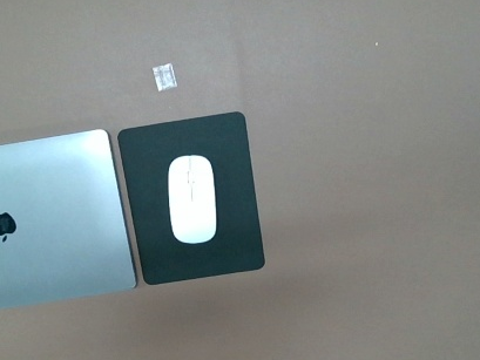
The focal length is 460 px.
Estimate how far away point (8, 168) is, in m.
0.576
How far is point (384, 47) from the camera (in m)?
0.561
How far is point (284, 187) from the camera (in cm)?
59.0
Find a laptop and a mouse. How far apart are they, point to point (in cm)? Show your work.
Laptop: at (6, 222), depth ≈ 58.8 cm
Mouse: at (194, 199), depth ≈ 57.5 cm
Offset across the image ≈ 24.6 cm
Depth offset = 58.8 − 57.5 = 1.3 cm
Total distance = √(offset across the image² + depth offset²) = √(24.6² + 1.3²) = 24.6 cm
